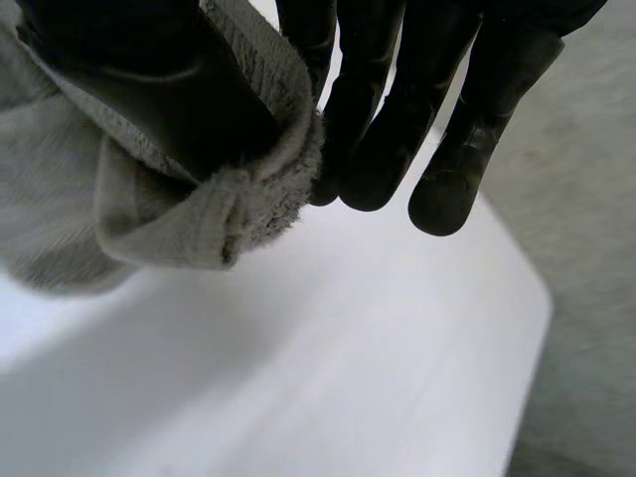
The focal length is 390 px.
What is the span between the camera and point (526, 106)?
0.62 m

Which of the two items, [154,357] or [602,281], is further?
[602,281]

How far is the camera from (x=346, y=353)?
39.4cm

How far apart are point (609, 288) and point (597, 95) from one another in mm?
312

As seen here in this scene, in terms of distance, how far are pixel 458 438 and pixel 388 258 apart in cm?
21.6

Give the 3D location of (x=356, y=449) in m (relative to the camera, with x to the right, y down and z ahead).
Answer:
(0.039, 0.198, 0.360)

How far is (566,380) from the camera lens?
74.4 centimetres

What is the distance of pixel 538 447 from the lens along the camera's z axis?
0.84 metres

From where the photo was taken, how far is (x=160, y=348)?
0.955 ft

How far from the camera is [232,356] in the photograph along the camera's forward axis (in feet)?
1.06

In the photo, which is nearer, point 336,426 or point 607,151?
point 336,426

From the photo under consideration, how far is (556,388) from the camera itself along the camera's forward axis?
76.3 centimetres

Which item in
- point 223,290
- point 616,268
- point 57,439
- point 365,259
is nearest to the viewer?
point 57,439

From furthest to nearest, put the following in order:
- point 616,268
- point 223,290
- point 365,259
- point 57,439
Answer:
point 616,268 → point 365,259 → point 223,290 → point 57,439

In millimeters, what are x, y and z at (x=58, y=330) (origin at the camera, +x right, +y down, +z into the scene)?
(-172, 64, 260)

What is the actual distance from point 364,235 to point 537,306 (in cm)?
37.4

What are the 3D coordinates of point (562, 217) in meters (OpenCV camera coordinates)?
(0.412, -0.030, 0.644)

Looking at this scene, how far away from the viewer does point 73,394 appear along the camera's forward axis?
0.834 feet

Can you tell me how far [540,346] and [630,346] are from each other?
0.635 ft

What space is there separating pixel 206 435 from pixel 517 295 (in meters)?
0.52

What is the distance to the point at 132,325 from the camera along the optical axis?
285 mm

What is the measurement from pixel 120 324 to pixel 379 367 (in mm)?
255

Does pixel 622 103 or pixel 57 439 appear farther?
pixel 622 103
